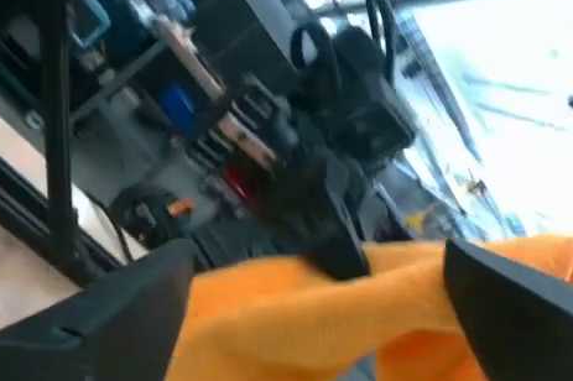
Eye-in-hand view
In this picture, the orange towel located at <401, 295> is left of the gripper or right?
Right
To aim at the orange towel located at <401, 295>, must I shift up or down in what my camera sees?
Down
